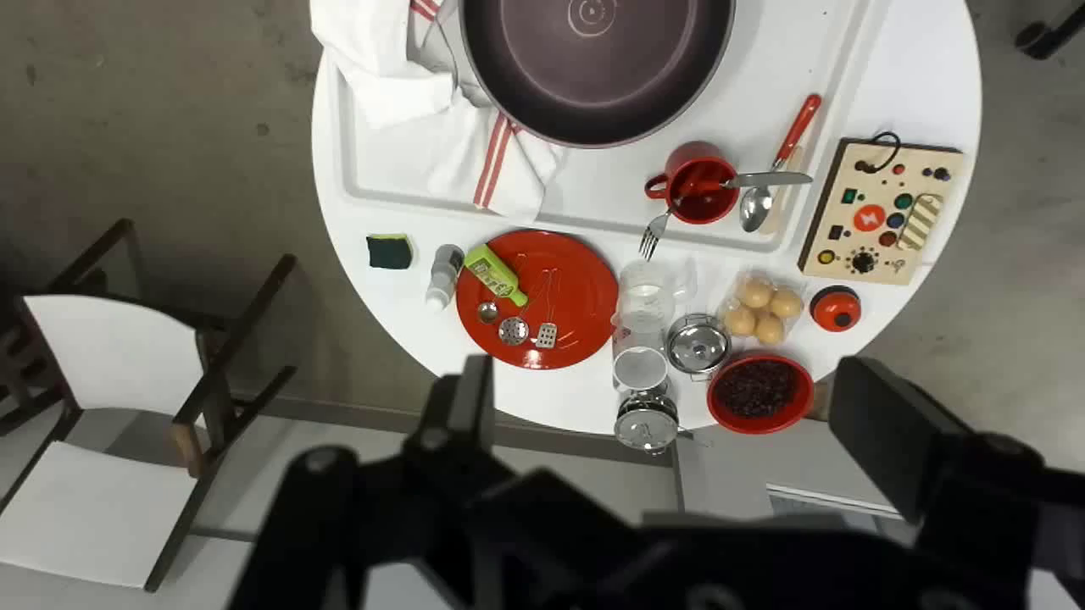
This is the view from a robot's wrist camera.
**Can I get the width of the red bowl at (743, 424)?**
About 6.1 inches

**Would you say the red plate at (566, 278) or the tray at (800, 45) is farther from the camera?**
The red plate

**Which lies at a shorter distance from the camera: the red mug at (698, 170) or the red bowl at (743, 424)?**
The red mug

